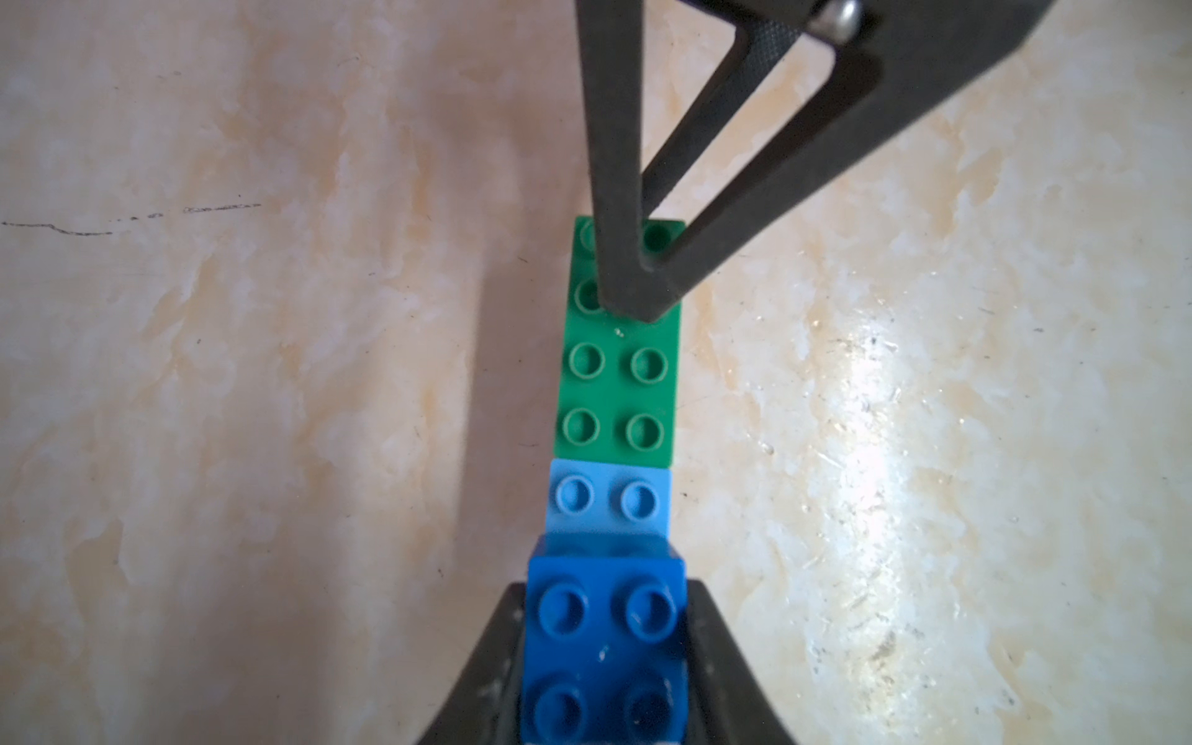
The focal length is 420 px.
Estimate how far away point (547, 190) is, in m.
0.205
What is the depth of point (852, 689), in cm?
16.5
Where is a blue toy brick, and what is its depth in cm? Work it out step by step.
Location: (606, 498)
Edges: (549, 495), (670, 504)
Apparent size = sqrt((670 - 549)^2 + (504 - 495)^2) = 121 px
True size: about 2.9 cm
Distance from the camera = focal length * true size / apparent size = 420 * 2.9 / 121 = 10.1 cm
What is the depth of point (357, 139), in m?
0.216
